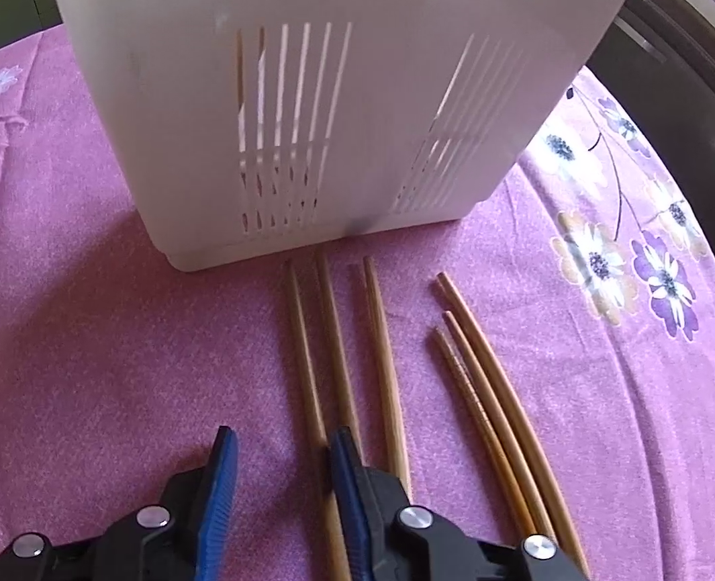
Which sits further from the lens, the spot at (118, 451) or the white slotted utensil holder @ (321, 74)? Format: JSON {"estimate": "spot at (118, 451)"}
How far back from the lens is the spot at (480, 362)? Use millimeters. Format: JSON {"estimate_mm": 154}
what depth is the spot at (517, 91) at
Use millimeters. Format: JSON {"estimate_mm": 106}
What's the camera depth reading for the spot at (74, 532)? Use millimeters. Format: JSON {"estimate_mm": 94}
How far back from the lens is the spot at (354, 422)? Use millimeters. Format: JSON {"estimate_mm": 131}
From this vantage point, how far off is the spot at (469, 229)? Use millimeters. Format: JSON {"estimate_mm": 182}
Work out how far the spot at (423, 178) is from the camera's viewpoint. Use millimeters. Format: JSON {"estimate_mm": 137}
